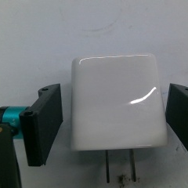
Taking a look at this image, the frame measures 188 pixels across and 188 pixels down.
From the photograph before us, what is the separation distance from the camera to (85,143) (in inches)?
3.10

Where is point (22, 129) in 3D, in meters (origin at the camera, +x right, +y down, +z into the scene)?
(-0.029, 0.014, 0.069)

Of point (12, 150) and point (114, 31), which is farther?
point (114, 31)

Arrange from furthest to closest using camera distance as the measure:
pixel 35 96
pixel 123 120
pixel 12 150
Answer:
1. pixel 35 96
2. pixel 123 120
3. pixel 12 150

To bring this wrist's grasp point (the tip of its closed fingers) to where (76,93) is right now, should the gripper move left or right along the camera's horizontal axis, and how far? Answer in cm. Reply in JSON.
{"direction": "left", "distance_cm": 2.2}

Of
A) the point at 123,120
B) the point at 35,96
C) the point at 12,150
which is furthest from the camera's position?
the point at 35,96

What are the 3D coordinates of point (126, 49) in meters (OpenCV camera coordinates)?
(0.024, -0.032, 0.123)

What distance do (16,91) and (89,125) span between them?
0.065 metres

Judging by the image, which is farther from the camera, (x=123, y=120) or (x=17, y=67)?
(x=17, y=67)

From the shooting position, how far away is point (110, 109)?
0.268 feet

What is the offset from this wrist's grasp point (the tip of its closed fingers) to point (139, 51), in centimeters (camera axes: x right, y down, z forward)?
(1.9, -3.3, 1.0)

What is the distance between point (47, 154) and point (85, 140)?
1.8 cm

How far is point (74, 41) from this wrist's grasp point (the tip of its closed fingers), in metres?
0.053

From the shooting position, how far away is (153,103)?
0.075 meters

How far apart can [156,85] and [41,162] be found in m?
0.065

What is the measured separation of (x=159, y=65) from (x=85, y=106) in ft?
0.217

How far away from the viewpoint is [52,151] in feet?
0.341

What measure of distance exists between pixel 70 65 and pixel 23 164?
7.0 cm

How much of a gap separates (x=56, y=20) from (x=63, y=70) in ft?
0.145

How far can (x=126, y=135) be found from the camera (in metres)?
0.078

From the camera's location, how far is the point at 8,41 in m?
0.131

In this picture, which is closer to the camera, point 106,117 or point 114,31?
point 106,117

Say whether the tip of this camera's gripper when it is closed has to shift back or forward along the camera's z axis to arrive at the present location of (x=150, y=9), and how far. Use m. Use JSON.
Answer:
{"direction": "forward", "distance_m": 0.021}

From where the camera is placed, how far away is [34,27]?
0.133 meters

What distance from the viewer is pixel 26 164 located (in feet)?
0.336

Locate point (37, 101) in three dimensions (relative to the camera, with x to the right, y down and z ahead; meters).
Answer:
(-0.026, 0.003, 0.080)

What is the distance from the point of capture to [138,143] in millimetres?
76
